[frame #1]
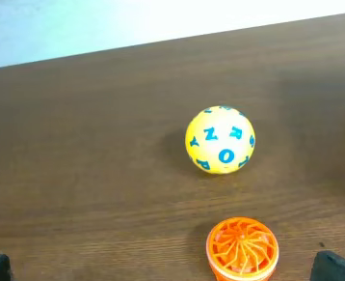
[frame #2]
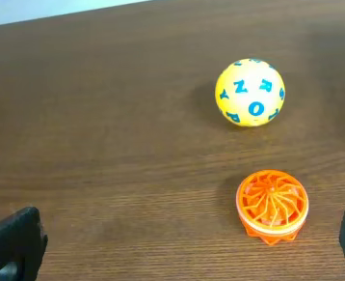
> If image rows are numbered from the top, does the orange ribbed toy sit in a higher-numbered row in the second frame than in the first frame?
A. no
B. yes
A.
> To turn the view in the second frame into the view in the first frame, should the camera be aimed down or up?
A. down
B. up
B.
